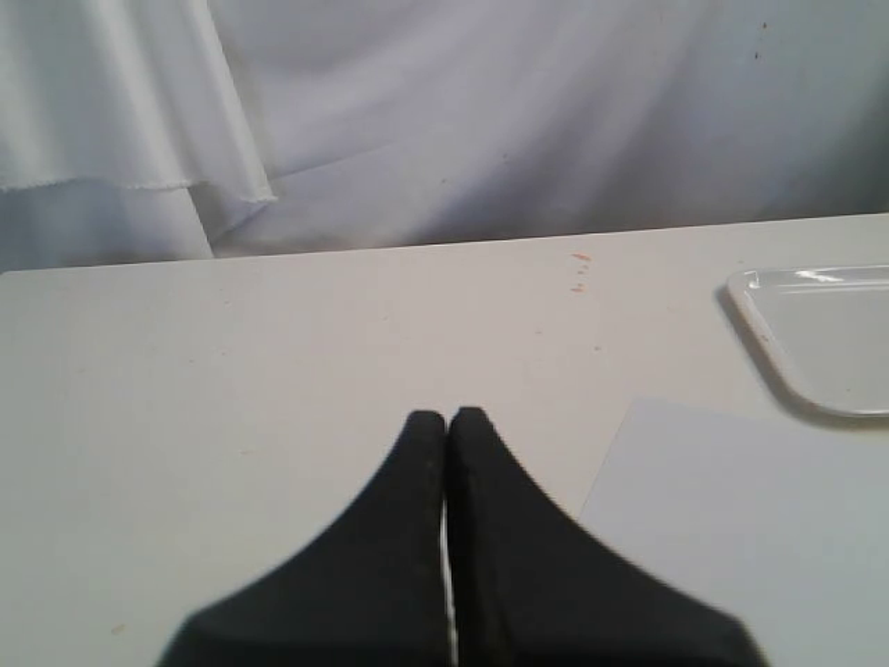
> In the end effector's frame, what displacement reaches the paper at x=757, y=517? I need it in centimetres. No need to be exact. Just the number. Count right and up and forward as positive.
+16, -16, +19
